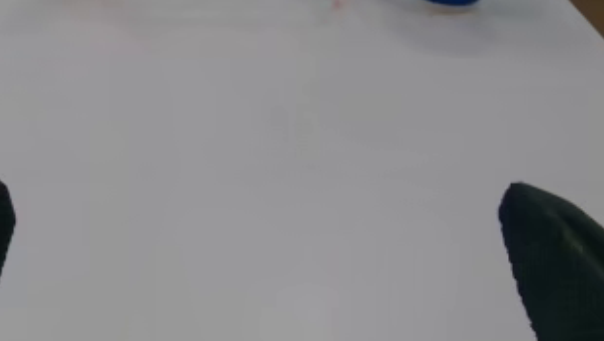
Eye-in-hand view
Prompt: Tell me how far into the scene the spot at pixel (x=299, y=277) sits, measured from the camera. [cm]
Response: Looks like 29.6 centimetres.

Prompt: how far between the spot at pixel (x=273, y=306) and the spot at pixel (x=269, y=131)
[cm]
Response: It comes to 13.4 centimetres.

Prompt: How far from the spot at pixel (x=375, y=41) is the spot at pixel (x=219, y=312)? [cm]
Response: Just about 27.7 centimetres.

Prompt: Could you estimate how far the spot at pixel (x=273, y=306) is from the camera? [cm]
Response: The spot at pixel (x=273, y=306) sits about 28.0 centimetres away.

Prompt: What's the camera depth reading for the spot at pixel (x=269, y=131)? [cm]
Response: Its depth is about 38.5 centimetres.

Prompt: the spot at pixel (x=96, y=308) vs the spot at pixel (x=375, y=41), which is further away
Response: The spot at pixel (x=375, y=41) lies farther out.

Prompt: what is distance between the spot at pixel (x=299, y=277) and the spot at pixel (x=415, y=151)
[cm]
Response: About 12.6 centimetres, straight-line.

